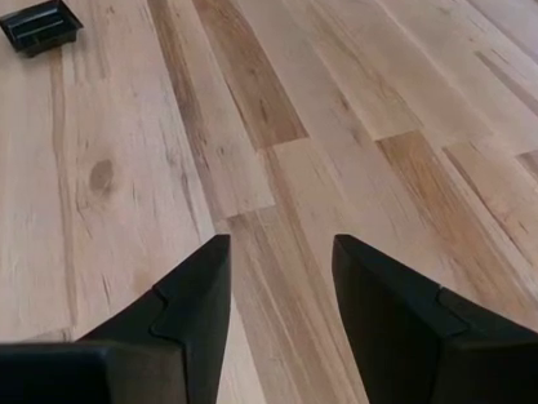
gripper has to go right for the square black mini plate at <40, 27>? No
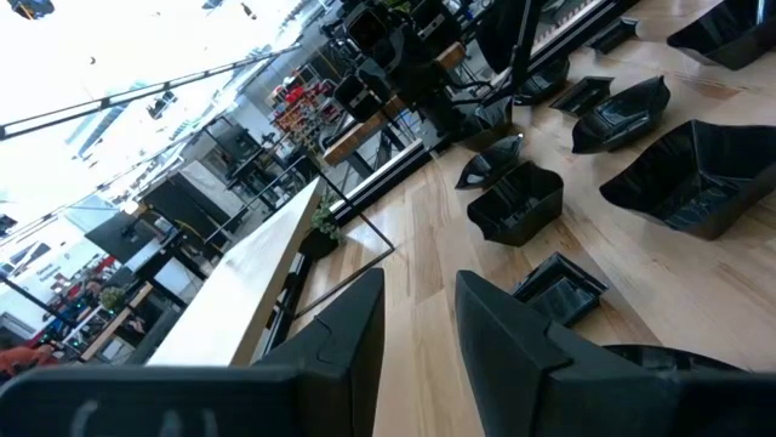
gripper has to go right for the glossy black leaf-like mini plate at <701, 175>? Yes
